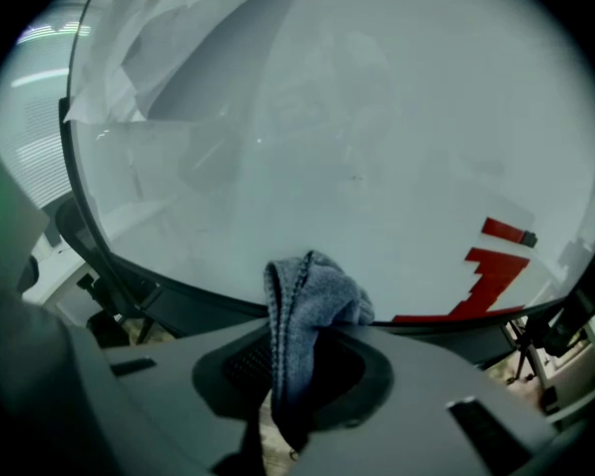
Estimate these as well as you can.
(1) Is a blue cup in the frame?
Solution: No.
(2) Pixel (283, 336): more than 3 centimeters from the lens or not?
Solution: Yes.
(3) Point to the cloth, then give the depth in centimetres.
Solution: (305, 289), 6.7 centimeters
